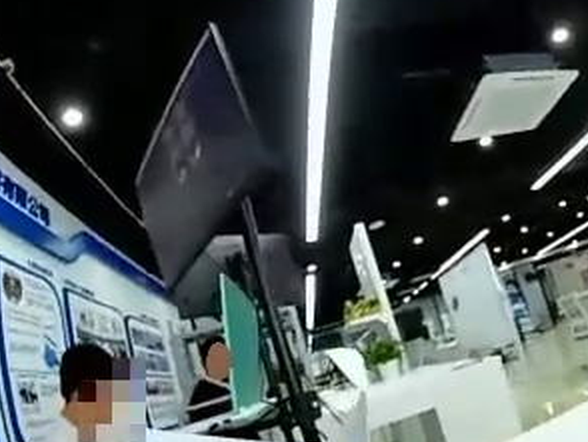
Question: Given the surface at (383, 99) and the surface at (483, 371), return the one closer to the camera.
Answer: the surface at (483, 371)

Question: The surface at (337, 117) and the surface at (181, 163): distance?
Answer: approx. 2.64 m

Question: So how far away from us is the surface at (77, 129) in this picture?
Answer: approx. 2.79 m

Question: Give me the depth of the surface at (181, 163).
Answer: approx. 0.94 m

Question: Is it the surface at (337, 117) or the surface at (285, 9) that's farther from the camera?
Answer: the surface at (337, 117)

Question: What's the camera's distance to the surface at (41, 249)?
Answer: approx. 2.40 m

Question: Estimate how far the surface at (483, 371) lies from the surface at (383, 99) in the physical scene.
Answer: approx. 2.32 m

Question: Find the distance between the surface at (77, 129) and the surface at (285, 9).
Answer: approx. 1.69 m

